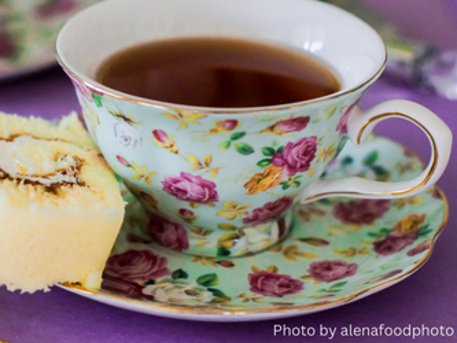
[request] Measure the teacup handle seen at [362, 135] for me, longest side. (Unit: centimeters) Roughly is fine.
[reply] 5 cm
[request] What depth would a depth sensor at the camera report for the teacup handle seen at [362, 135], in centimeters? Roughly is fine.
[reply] 24 cm
